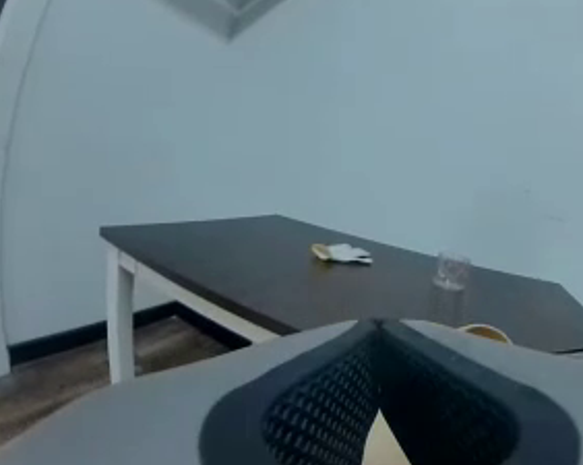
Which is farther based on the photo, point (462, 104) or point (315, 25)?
point (315, 25)

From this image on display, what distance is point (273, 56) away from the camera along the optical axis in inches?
63.86

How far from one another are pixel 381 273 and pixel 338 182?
2.169 ft

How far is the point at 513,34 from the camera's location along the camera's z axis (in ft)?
3.17

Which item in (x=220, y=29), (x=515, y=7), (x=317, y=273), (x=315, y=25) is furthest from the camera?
(x=220, y=29)

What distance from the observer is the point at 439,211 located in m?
1.23

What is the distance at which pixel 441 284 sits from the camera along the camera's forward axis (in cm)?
83.7

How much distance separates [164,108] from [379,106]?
3.810 ft

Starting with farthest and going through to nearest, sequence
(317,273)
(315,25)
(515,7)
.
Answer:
(315,25), (515,7), (317,273)

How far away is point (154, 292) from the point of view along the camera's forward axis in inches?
76.44

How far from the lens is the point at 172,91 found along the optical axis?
1652 millimetres

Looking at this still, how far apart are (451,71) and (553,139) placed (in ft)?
1.80

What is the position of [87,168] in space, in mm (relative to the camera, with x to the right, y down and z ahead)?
(-970, -262, 1412)

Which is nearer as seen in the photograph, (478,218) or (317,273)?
(317,273)

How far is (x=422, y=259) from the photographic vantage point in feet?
3.77

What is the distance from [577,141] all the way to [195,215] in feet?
6.75

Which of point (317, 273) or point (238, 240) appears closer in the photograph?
point (317, 273)

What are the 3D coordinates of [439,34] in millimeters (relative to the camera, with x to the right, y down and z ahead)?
(655, -922, 1148)

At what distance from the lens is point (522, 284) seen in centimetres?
92.7

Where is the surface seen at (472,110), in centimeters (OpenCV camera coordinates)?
(76.2, -51.3, 111.2)

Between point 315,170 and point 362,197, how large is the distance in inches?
11.12

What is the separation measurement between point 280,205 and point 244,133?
1.558ft

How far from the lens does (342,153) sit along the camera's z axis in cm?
144.6
